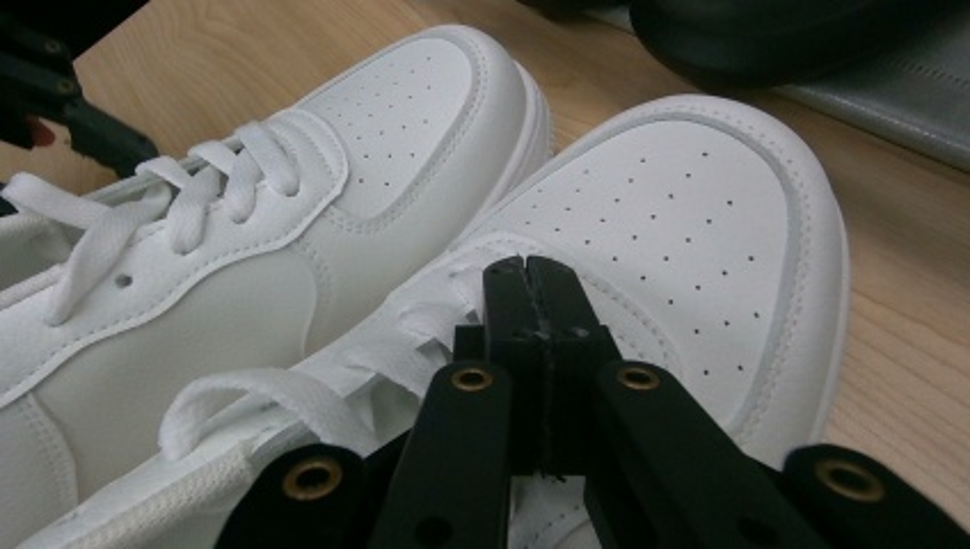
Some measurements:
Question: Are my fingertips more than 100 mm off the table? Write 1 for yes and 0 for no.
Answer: 0

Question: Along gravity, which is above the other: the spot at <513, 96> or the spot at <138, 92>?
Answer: It's the spot at <513, 96>.

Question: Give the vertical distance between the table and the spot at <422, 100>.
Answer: Its height is 57 mm.

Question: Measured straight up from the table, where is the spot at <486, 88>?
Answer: It's 53 mm up.

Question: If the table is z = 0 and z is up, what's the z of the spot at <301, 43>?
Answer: Its height is 0 mm.

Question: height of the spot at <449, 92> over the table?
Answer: It's 56 mm up.

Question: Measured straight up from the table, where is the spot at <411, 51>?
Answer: Its height is 57 mm.

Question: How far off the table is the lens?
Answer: The camera is at 162 mm.

